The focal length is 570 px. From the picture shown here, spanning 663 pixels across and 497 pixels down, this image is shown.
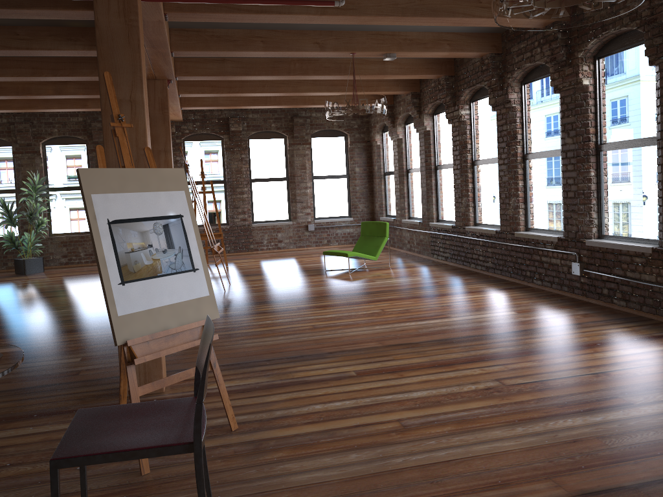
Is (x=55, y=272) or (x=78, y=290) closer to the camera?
(x=78, y=290)

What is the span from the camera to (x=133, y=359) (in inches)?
116

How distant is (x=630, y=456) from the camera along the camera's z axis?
2822 millimetres

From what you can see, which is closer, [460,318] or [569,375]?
[569,375]

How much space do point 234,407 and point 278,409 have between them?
0.99 feet

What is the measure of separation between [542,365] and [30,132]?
1147 centimetres

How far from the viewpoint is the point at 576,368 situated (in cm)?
416

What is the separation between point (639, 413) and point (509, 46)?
5.51 meters

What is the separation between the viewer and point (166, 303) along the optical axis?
321 centimetres

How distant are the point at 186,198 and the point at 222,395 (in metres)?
1.20

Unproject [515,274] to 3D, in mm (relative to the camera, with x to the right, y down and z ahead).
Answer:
(2523, 713, 7855)

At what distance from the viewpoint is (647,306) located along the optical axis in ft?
18.3

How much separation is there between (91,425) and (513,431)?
232 cm

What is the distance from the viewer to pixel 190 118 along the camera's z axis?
12.9 m

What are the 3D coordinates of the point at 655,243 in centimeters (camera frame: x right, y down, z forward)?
(317, 21, 562)

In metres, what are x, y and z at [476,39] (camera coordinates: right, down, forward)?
(1.95, -2.44, 7.69)

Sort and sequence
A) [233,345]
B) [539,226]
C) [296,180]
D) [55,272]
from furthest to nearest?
[296,180] > [55,272] > [539,226] > [233,345]

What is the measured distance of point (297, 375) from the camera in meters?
4.32

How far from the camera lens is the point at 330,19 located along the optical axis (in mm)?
5847

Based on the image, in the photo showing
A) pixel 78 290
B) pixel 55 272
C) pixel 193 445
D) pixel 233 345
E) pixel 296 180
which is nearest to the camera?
pixel 193 445

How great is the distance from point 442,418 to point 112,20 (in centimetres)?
336

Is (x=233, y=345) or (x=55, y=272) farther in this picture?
(x=55, y=272)

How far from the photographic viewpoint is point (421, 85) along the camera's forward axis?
34.7 ft
